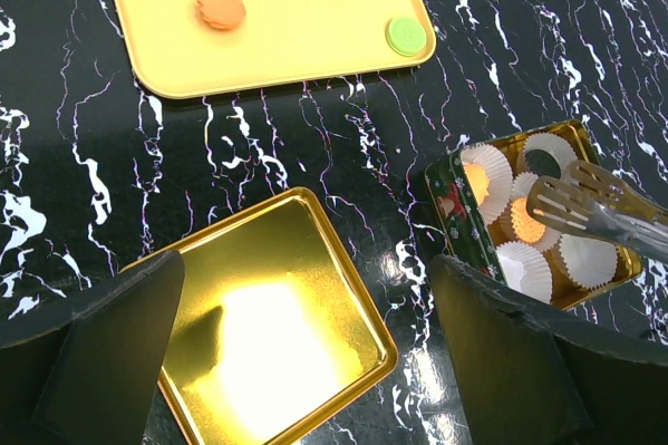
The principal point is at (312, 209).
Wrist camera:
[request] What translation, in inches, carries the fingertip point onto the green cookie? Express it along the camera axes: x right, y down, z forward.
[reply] 3.9, -7.9, 11.9
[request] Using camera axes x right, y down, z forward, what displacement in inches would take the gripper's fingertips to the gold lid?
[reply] -1.0, 4.0, 7.7
